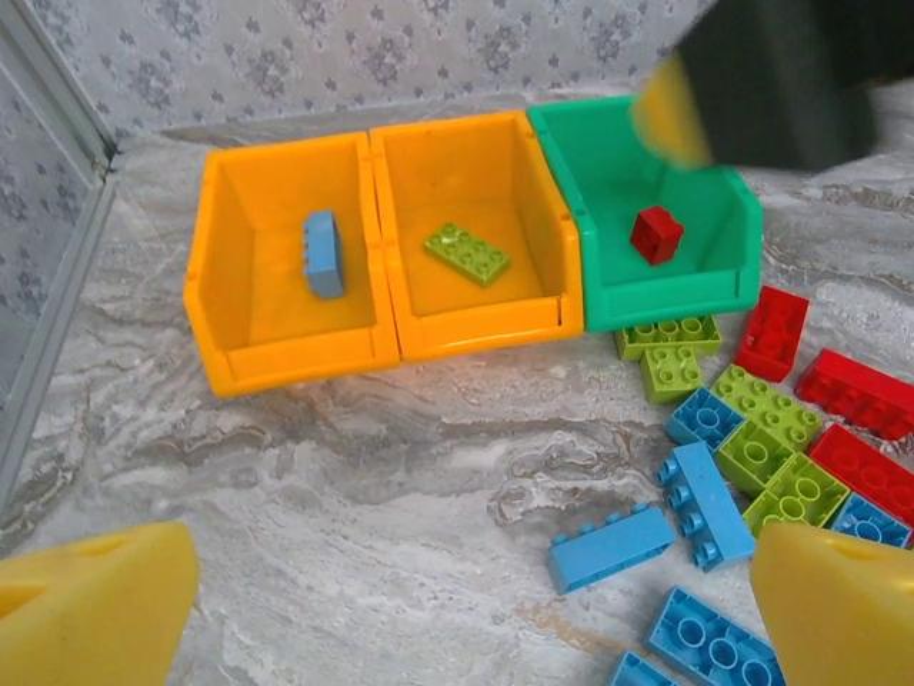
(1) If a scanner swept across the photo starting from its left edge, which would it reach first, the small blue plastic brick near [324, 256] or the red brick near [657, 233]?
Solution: the small blue plastic brick
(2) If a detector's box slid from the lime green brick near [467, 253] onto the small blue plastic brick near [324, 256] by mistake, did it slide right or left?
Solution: left
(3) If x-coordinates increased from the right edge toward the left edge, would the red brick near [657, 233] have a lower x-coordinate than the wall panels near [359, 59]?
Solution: yes
